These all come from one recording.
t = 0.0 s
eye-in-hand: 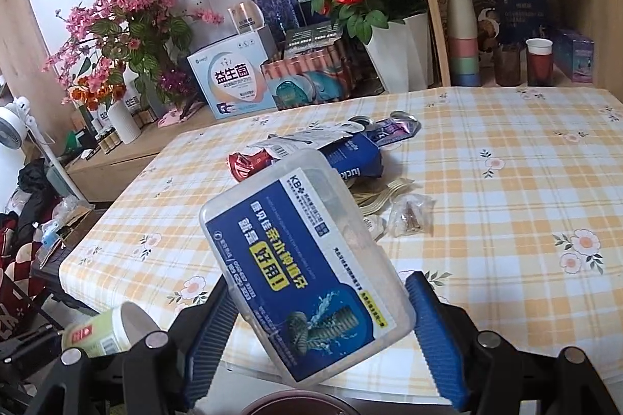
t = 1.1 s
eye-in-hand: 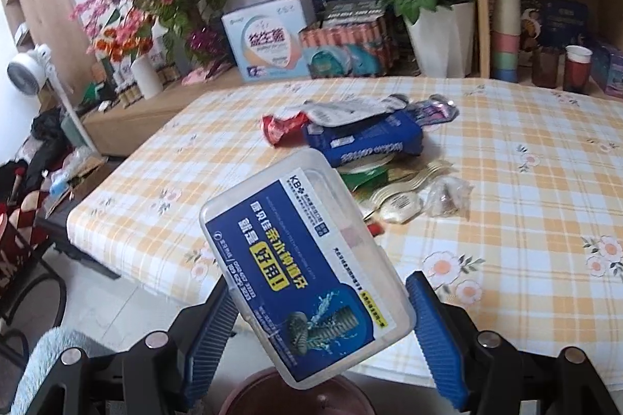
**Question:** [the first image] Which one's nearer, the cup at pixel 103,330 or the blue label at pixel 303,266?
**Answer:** It looks like the blue label is nearer.

